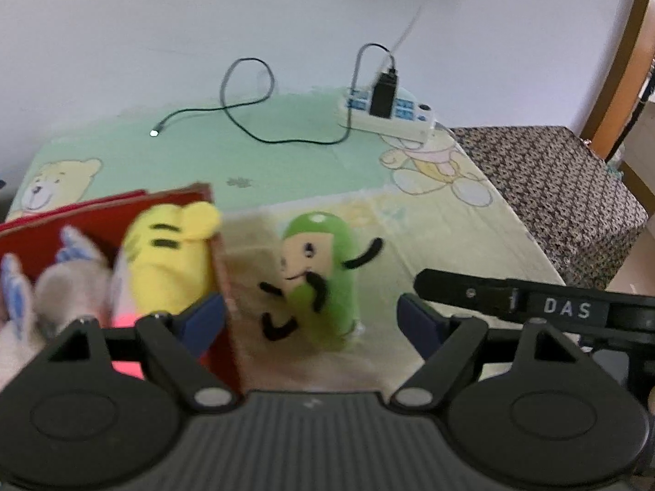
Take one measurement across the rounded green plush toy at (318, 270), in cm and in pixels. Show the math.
Real size ≈ 10.9 cm
Endpoints: (301, 328), (336, 216)
Size in the image = sqrt((336 - 301)^2 + (328 - 216)^2) = 117 px
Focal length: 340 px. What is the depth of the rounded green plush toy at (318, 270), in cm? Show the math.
Distance from the camera = focal length * real size / size in the image = 340 * 10.9 / 117 = 31.7 cm
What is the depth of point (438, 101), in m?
0.764
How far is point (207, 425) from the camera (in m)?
0.050
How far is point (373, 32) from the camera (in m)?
0.592
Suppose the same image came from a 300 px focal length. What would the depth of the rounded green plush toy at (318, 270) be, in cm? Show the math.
Distance from the camera = focal length * real size / size in the image = 300 * 10.9 / 117 = 27.9 cm
